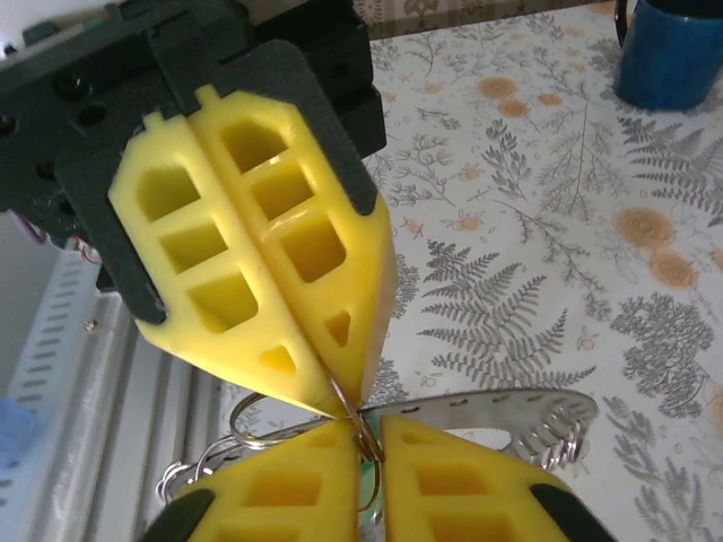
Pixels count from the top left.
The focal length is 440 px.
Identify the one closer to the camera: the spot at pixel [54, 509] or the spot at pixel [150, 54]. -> I'd say the spot at pixel [150, 54].
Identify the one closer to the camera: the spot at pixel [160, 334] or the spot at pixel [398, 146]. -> I'd say the spot at pixel [160, 334].
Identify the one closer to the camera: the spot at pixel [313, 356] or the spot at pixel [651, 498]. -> I'd say the spot at pixel [313, 356].
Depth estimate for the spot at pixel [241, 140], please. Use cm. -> The depth is 8.7 centimeters.
